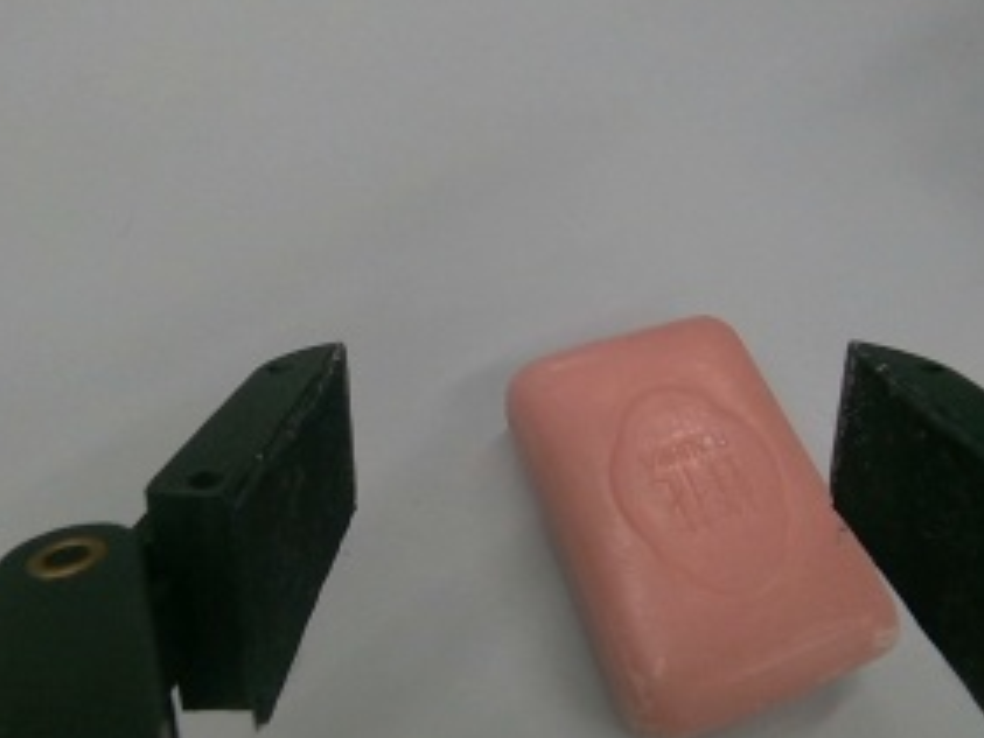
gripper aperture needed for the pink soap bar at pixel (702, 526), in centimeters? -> About 5.2 centimeters.
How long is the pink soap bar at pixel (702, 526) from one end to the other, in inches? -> About 2.9 inches.
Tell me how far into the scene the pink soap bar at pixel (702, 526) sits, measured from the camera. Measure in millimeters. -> About 140 millimeters.
